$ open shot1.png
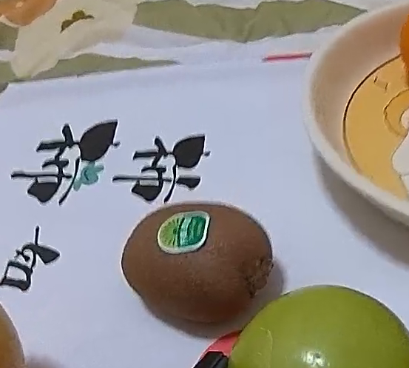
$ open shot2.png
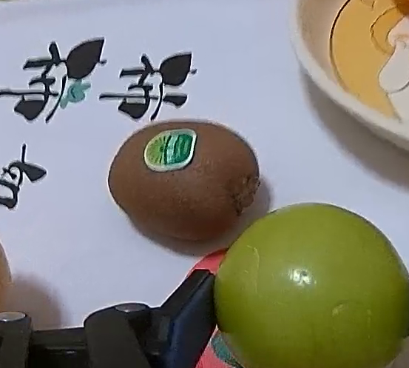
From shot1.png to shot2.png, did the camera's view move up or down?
down
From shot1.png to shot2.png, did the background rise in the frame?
yes
